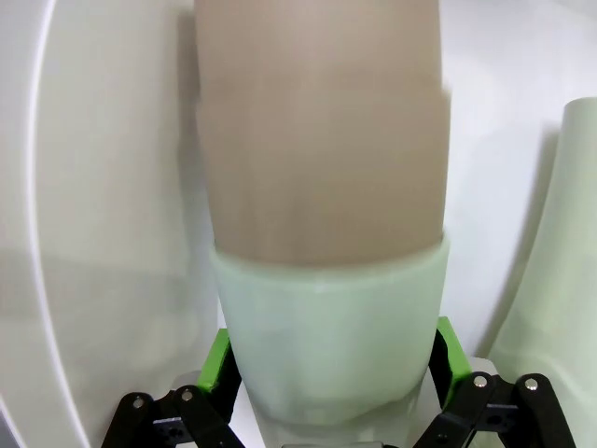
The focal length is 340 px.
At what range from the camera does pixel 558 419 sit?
6.2 cm

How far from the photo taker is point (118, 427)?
7.6 cm
